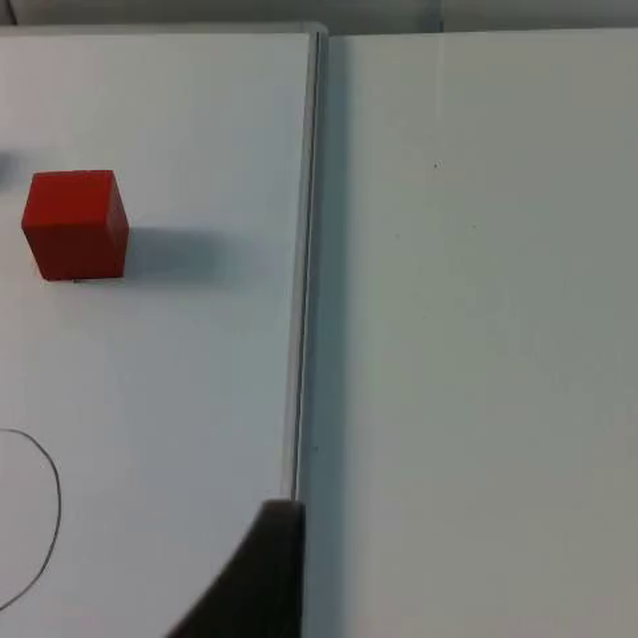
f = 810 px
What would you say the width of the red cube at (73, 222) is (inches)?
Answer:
2.6 in wide.
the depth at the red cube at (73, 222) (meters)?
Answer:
0.487 m.
